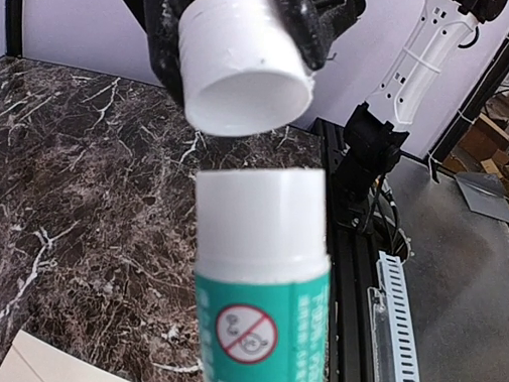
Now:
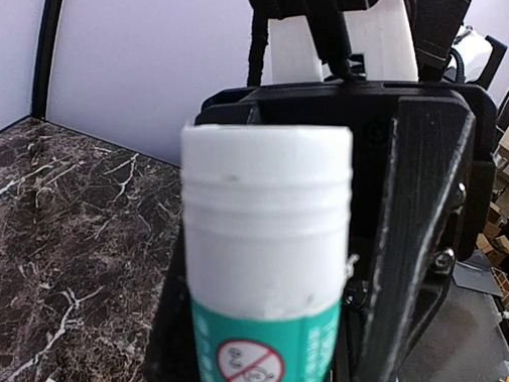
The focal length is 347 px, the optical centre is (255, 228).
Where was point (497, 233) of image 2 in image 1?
[507, 161]
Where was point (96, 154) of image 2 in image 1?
[74, 83]
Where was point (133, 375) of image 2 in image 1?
[111, 318]
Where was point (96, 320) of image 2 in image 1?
[70, 258]
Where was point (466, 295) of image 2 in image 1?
[480, 222]
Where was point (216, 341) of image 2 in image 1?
on the gripper
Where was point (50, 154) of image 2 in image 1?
[25, 89]
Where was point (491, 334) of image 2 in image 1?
[507, 264]
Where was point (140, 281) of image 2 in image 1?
[119, 211]
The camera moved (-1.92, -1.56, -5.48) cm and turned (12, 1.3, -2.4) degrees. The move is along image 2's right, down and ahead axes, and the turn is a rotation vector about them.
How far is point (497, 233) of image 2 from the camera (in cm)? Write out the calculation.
In image 1: (507, 161)
Lens distortion: too large to triangulate
Estimated depth ~ 307.5 cm
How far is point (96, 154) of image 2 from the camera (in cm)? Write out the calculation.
In image 1: (74, 83)
Lens distortion: too large to triangulate
Estimated depth ~ 63.2 cm
